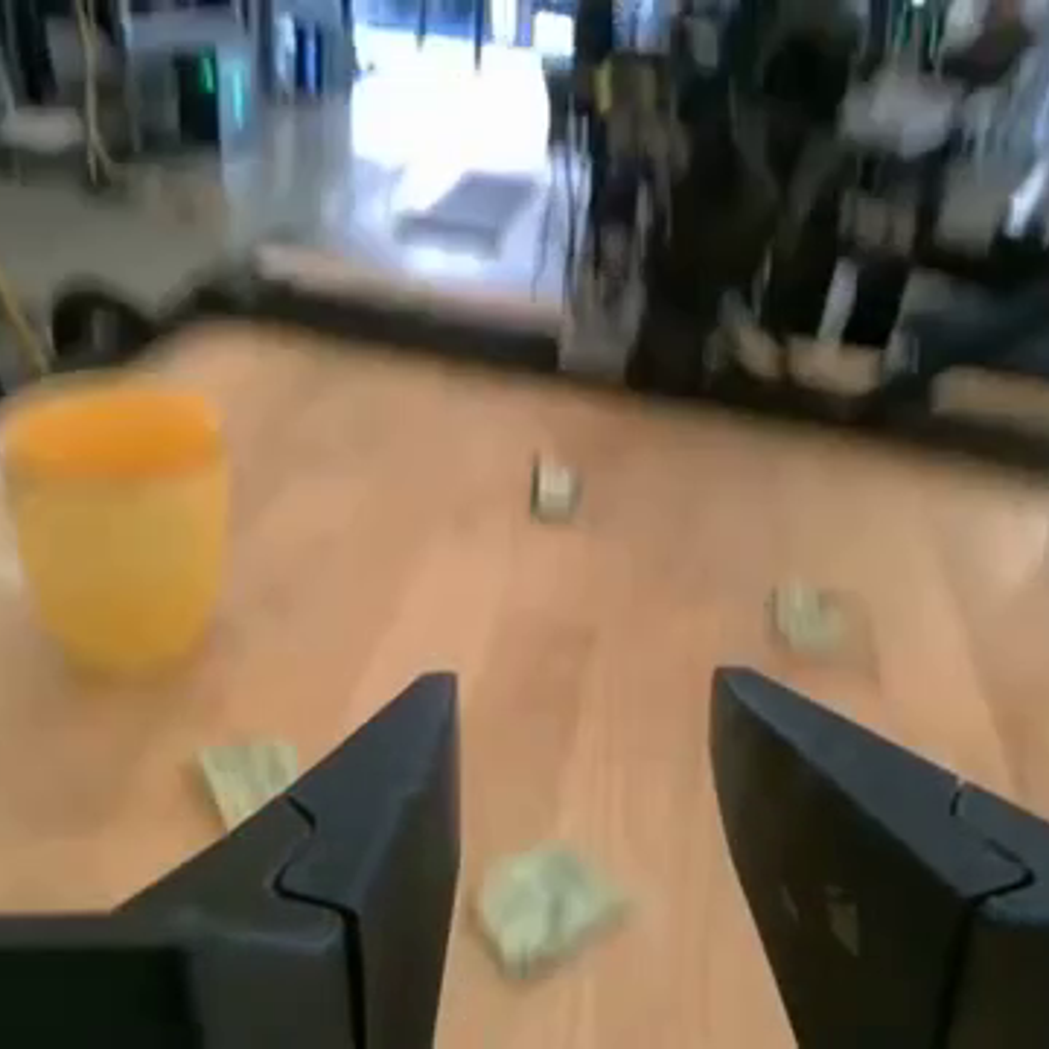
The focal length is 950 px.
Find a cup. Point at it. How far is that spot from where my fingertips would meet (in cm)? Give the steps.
Where the fingertips would meet: pixel (578, 699), depth ≈ 11.0 cm
Cup: pixel (123, 543), depth ≈ 35.0 cm
Forward = object depth - fingertip depth = 35.0 - 11.0 = 24.0 cm
Right of the fingertips ≈ -14.7 cm
Down from the fingertips ≈ -1.6 cm
Straight-line distance = √(forward² + right² + down²) = √(24.0² + (-14.7)² + (-1.6)²) = 28.2 cm
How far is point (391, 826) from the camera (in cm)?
6.9
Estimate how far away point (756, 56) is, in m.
0.487
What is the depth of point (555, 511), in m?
0.551
